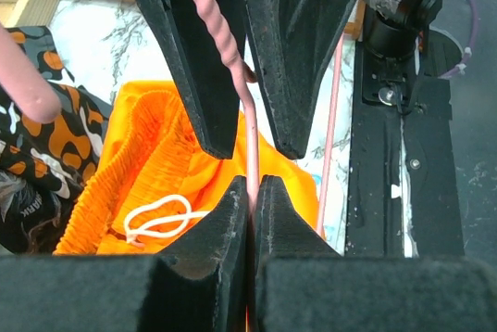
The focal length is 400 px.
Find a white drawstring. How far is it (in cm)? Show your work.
Position in the image: (131, 232)
Endpoints: (126, 233), (190, 208)
Apparent span = √((190 − 126)² + (233 − 208)²) = 69 px
Physical span ≈ 6.0 cm
Depth = focal length × physical span ÷ apparent span = 400 × 6.0 ÷ 69 = 34.8 cm
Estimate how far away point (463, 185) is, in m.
0.45
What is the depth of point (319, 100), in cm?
51.8
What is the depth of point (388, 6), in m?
0.46
